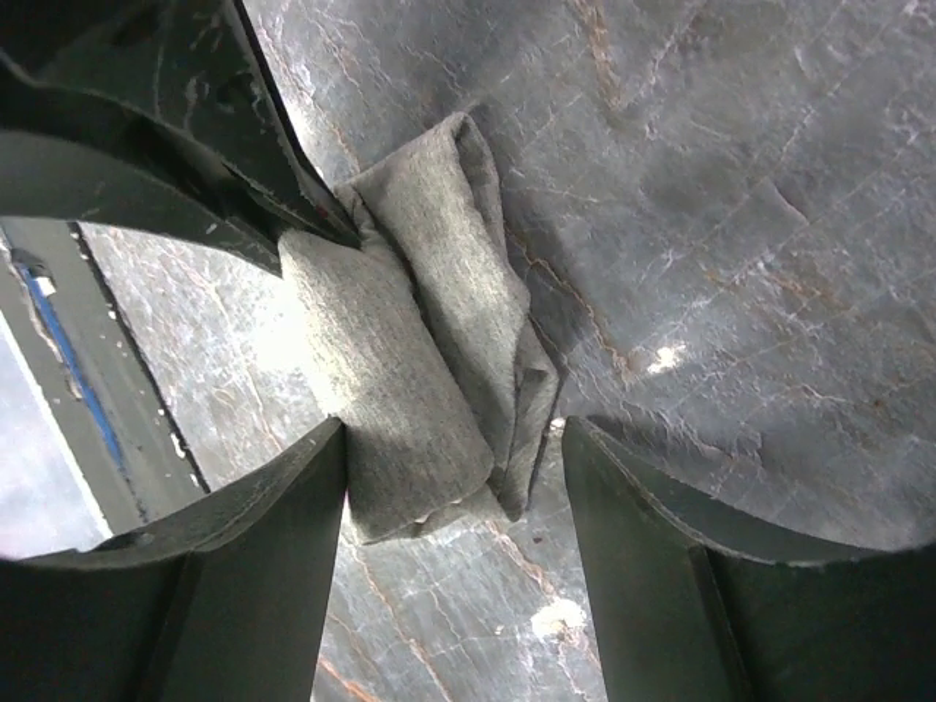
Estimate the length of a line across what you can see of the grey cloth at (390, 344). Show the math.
Physical span ≈ 5.7 cm
Opposite edges: (309, 368), (528, 304)
Span in pixels = √((528 - 309)² + (368 - 304)²) = 228 px
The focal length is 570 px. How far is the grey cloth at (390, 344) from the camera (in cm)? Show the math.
Depth = focal length × physical span / span in pixels = 570 × 5.7 / 228 = 14.2 cm
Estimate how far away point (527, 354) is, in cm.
14.6
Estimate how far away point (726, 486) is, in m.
0.134
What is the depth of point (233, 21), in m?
0.076
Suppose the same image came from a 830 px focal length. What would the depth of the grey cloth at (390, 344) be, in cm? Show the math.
Depth = focal length × physical span / span in pixels = 830 × 5.7 / 228 = 20.8 cm
